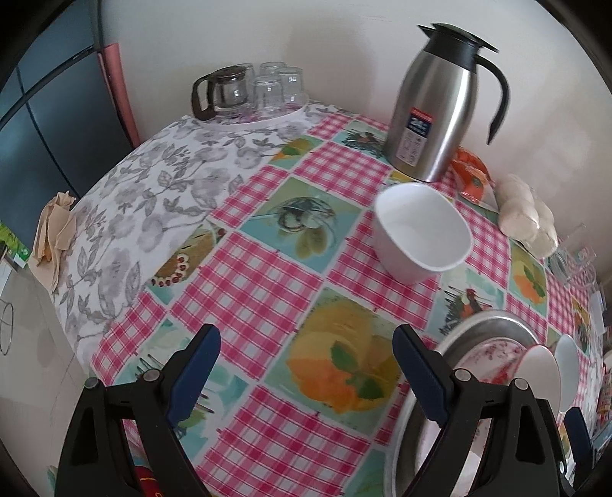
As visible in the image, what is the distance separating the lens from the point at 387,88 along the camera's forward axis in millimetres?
399

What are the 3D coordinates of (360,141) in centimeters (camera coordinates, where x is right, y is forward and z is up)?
(10.4, 39.5, 23.0)

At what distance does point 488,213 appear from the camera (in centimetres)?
32.4

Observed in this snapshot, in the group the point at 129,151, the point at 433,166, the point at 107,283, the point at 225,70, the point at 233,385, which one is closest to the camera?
the point at 233,385

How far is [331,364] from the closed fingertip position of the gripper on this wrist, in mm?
101

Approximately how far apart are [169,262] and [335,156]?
0.298m

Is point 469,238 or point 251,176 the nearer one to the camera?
point 469,238

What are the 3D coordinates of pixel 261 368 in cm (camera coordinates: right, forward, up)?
(-4.0, 20.2, -9.9)

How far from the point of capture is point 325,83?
457mm

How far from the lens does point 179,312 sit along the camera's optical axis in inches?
8.80

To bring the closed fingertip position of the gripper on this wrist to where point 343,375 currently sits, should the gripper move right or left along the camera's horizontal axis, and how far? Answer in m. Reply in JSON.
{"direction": "right", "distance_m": 0.037}

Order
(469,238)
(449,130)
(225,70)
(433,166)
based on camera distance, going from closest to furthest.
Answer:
(469,238) → (449,130) → (433,166) → (225,70)

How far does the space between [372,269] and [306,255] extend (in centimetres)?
7.8

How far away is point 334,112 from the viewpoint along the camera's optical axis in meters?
0.460

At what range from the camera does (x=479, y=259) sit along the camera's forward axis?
0.274 meters

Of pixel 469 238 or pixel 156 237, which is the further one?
pixel 156 237

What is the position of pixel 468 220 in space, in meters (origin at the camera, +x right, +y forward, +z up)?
(0.263, 0.307, 0.068)

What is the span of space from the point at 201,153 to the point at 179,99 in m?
0.668

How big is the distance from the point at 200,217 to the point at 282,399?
24.2 centimetres

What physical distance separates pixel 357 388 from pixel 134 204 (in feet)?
1.330

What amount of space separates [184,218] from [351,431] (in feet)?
1.048

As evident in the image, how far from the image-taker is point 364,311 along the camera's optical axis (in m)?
0.234

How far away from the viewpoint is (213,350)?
0.099 metres

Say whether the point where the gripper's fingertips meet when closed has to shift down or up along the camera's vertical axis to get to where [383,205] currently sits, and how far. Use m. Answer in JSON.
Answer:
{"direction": "up", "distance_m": 0.097}

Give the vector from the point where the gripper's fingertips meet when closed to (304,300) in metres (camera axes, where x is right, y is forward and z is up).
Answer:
(-0.001, 0.108, -0.004)

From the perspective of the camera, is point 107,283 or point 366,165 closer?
point 107,283

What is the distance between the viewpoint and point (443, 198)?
23.8 cm
